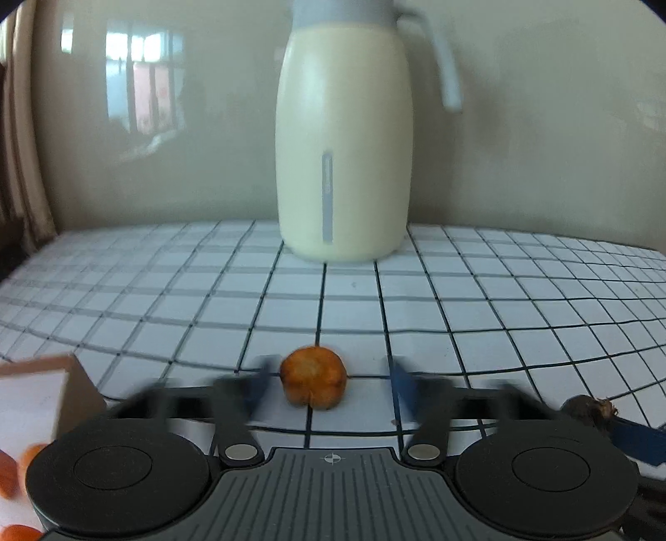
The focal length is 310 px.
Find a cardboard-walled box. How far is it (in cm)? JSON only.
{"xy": [79, 395], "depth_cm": 11.1}
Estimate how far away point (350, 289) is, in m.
0.254
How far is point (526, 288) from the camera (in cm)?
25.5
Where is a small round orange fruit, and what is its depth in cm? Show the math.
Location: (312, 376)
Opposite edges: (280, 374), (346, 380)
Size in pixels = √((346 - 280)² + (380 - 374)²) = 66 px
Physical size ≈ 3.5 cm
Depth = focal length × physical size / size in pixels = 310 × 3.5 / 66 = 16.4 cm
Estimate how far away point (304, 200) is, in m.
0.258
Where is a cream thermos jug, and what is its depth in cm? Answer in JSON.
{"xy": [343, 145], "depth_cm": 22.7}
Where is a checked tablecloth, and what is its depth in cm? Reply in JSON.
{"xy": [458, 300], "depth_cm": 24.0}
